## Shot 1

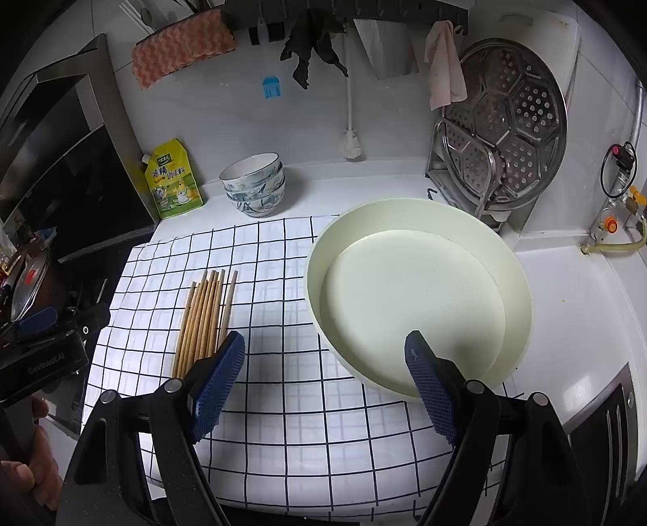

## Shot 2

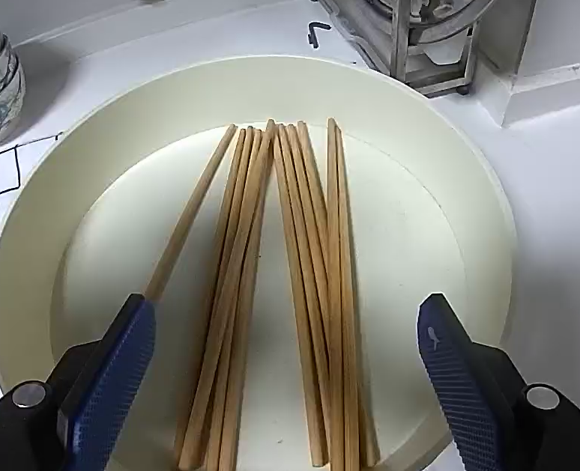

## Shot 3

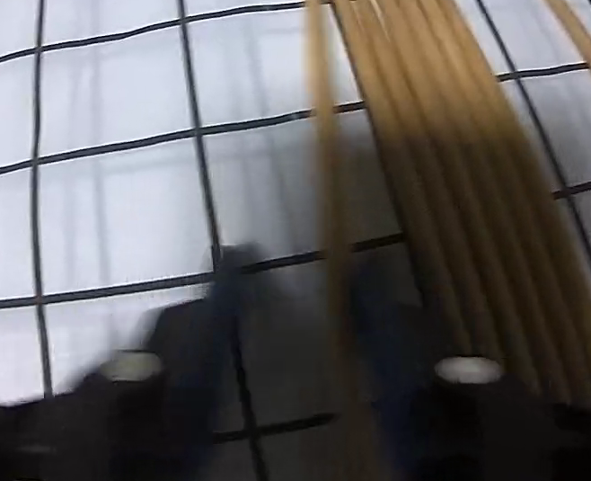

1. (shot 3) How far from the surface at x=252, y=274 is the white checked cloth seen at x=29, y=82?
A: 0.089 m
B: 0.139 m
A
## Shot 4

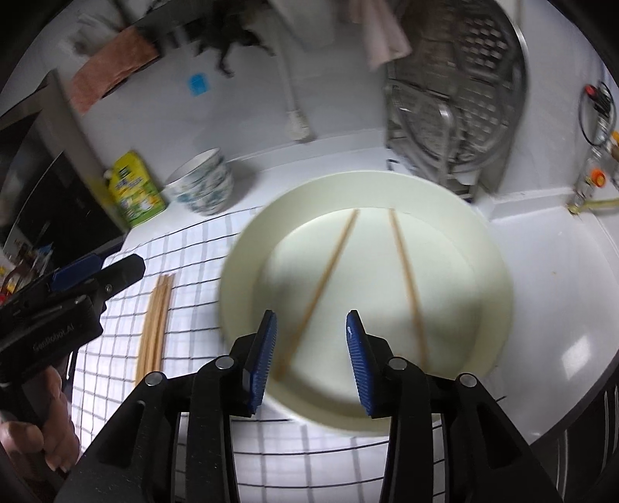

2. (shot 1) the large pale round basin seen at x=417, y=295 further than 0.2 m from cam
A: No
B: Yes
B
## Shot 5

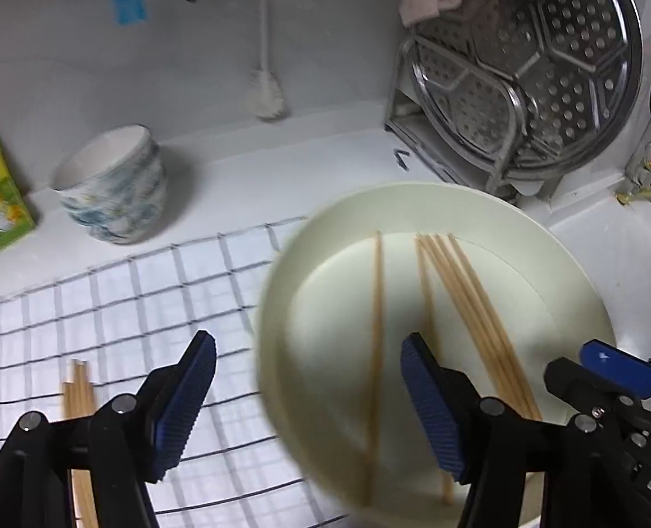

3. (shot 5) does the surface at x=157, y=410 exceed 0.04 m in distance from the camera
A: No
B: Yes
B
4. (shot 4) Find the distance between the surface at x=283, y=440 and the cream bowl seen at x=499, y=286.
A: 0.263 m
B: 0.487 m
A
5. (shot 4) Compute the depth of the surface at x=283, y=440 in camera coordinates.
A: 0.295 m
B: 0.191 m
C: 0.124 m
B
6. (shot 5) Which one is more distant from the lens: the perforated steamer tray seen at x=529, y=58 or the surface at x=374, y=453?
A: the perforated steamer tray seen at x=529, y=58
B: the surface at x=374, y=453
A
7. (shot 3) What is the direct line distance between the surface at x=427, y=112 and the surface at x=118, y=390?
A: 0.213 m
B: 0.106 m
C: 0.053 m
B
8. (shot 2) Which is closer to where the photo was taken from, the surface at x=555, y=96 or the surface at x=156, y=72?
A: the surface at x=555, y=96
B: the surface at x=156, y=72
A
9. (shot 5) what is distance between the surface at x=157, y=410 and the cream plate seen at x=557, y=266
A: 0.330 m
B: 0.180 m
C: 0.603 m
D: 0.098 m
A
